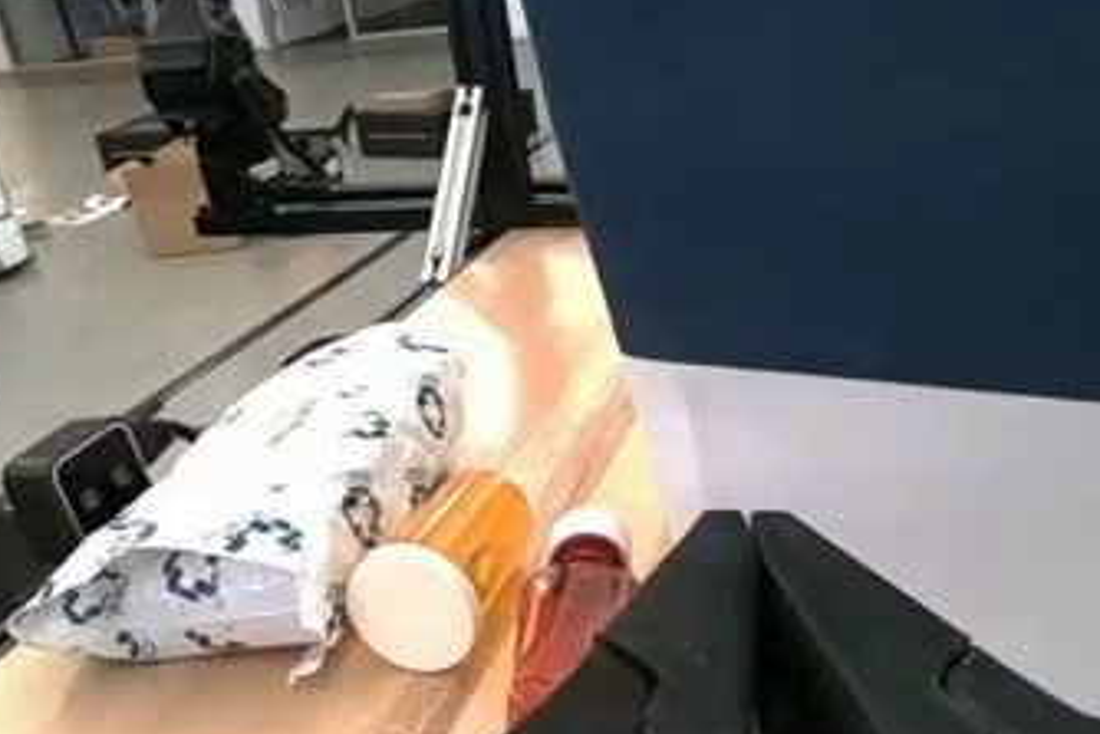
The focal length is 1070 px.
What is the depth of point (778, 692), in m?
0.087
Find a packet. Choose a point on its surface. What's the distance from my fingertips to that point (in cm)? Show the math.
Where the fingertips would meet: at (741, 552), depth ≈ 10.9 cm
Packet: at (255, 538), depth ≈ 34.5 cm
Forward = object depth - fingertip depth = 34.5 - 10.9 = 23.6 cm
Right of the fingertips ≈ -13.5 cm
Down from the fingertips ≈ 3.6 cm
Total distance = sqrt(forward^2 + right^2 + down^2) = sqrt(23.6^2 + (-13.5)^2 + 3.6^2) = 27.4 cm
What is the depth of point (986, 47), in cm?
12.7
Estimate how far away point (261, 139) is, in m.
0.846
